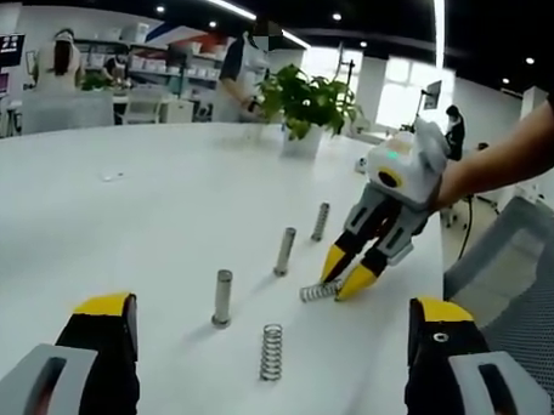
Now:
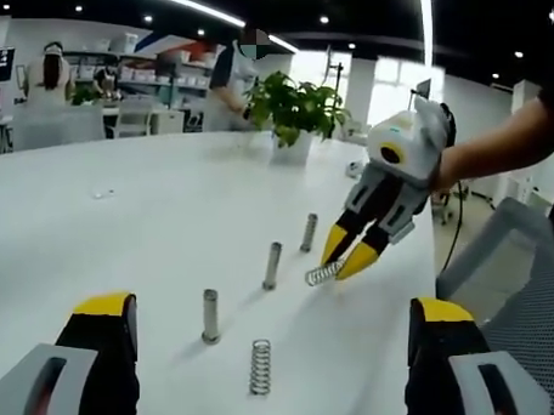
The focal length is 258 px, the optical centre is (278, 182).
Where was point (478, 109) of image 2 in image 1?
[487, 113]
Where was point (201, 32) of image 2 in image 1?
[212, 24]
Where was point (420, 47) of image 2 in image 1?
[432, 49]
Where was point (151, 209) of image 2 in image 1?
[161, 193]
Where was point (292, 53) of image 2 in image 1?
[303, 49]
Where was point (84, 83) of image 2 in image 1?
[94, 70]
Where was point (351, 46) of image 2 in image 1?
[363, 44]
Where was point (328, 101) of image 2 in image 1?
[340, 95]
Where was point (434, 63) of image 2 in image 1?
[445, 65]
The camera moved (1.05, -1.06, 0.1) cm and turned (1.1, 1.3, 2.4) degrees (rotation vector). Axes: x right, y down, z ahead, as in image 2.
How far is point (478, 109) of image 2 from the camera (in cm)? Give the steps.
Match in image 1: (487, 113)
Lens distortion: too large to triangulate
Estimated depth ~ 373.0 cm
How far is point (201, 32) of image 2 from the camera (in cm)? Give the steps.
Match in image 1: (212, 24)
Lens distortion: too large to triangulate
Estimated depth ~ 479.8 cm
